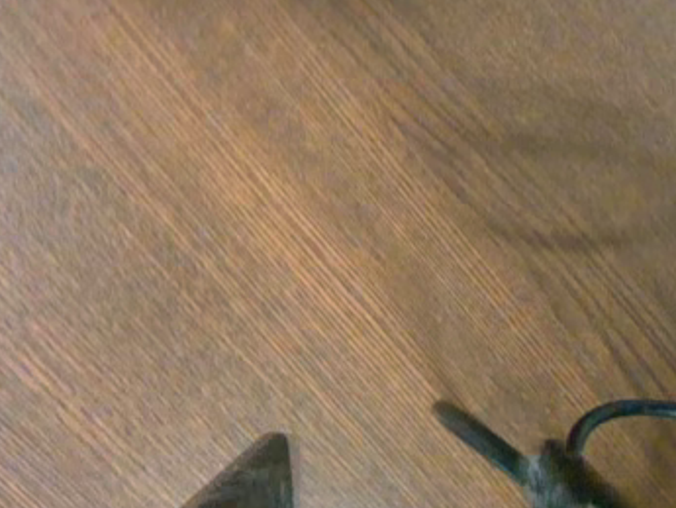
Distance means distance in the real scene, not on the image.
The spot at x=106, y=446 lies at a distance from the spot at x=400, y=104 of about 17cm.
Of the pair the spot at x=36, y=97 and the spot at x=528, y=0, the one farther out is the spot at x=528, y=0.
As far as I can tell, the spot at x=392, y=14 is 27cm from the camera.
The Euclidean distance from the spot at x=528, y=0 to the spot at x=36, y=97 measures 21cm.
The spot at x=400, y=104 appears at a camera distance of 27cm.
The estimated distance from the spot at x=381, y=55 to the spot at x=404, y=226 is 7cm.
